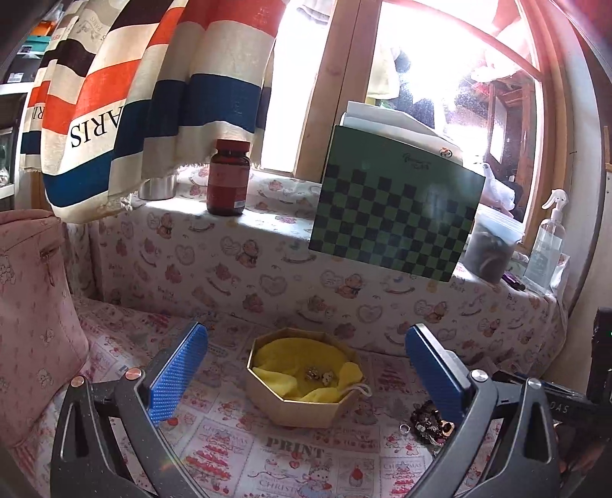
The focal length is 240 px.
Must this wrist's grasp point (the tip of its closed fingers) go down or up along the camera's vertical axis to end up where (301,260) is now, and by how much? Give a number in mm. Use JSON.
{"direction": "up", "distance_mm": 29}

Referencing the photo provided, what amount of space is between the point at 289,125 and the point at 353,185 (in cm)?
27.3

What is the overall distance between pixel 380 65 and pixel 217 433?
82.9cm

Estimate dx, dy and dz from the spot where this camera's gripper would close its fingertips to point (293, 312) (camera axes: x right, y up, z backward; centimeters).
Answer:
(-1.5, -4.1, -18.1)

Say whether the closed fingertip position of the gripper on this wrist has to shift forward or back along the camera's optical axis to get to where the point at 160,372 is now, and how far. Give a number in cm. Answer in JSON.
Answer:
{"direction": "back", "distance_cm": 6.6}

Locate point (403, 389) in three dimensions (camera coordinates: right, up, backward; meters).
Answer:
(0.129, -0.174, -0.251)

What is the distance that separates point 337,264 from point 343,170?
0.112m

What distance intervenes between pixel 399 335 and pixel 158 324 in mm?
355

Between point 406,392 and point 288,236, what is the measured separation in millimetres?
252

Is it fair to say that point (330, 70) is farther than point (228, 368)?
Yes

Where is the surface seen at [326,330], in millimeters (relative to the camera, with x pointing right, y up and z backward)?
(31, -105, -317)

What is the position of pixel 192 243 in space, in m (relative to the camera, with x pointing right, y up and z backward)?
(-0.152, 0.017, -0.293)

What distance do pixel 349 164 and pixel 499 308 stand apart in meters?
0.321

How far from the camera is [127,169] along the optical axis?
199mm

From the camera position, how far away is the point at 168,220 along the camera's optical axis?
0.287 metres

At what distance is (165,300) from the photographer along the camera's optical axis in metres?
0.335

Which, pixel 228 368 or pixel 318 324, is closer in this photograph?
pixel 228 368

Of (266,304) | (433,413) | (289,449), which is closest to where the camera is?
(289,449)

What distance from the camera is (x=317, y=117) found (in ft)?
1.198

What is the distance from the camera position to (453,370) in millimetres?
66

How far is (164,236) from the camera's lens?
0.295 m

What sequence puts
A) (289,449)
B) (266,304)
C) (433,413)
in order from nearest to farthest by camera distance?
(289,449)
(433,413)
(266,304)

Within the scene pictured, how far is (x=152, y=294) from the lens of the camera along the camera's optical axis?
33.6 cm

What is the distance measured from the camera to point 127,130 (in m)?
0.181

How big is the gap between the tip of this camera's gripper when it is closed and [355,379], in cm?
12.2

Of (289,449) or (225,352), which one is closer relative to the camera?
(289,449)

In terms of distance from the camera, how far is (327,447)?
0.167m
